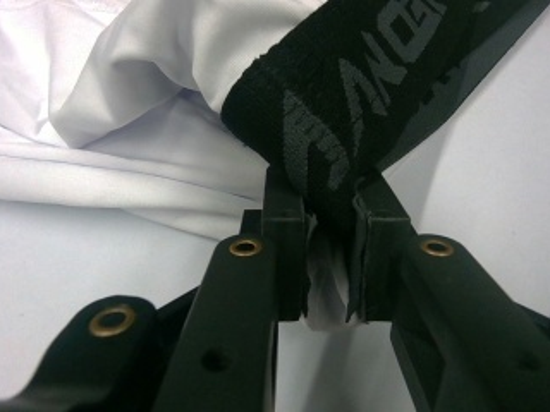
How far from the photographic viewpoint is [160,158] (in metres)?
0.117

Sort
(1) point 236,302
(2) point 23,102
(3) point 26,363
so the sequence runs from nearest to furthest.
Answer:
1. (1) point 236,302
2. (3) point 26,363
3. (2) point 23,102

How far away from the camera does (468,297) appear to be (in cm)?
5.9

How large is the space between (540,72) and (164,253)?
0.138 metres

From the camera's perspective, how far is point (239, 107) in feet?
0.244

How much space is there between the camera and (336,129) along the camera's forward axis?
0.256ft

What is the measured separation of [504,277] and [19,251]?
0.145 m

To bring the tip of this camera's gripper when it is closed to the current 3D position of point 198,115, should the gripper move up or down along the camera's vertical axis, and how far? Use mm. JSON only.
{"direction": "up", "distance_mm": 25}

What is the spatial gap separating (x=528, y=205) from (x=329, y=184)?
2.58 inches

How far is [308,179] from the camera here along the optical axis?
0.268 feet

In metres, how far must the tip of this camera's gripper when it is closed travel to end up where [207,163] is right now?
0.031

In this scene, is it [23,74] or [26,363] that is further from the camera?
[23,74]

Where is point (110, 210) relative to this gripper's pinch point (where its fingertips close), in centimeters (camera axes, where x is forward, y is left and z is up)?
(0.9, 6.0, -0.6)

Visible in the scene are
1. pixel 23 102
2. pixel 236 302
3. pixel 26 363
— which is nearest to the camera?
pixel 236 302

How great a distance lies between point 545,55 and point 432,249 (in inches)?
4.07

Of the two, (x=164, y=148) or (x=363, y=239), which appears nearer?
(x=363, y=239)

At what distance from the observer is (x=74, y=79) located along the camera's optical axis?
12.8 cm

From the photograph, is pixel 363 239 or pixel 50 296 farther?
pixel 50 296

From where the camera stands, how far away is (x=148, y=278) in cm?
11.2

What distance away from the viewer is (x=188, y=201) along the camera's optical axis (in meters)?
0.105

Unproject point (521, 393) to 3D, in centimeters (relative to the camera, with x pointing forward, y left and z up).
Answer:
(4.4, -3.0, -2.3)

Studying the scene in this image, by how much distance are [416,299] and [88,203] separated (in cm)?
9.6

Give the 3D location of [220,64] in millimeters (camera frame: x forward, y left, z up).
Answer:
(82, 12, 31)

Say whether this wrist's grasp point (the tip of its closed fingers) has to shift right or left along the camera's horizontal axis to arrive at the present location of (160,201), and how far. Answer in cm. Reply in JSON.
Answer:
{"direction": "left", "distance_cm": 4.2}

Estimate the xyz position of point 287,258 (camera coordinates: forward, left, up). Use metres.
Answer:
(0.079, -0.003, -0.011)

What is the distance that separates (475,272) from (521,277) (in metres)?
0.044

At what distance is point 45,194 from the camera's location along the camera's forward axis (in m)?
0.114
